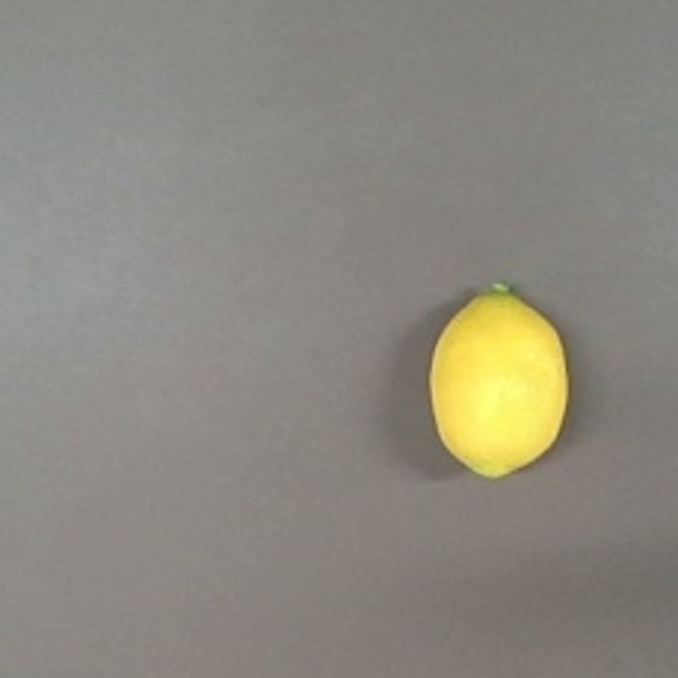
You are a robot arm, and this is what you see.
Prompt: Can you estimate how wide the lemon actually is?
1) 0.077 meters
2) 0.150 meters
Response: 1)

